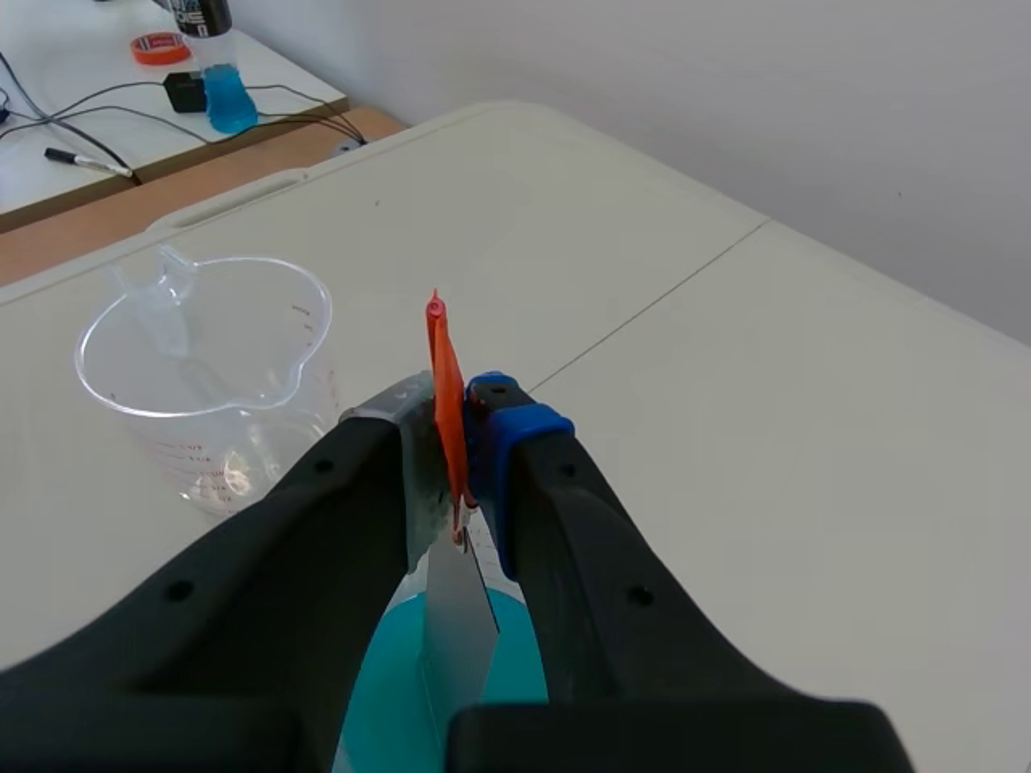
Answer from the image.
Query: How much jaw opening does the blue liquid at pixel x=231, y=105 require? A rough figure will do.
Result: 60 mm
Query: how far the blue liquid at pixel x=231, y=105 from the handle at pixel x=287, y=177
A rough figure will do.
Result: 550 mm
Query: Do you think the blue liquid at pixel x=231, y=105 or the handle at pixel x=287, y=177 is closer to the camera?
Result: the handle
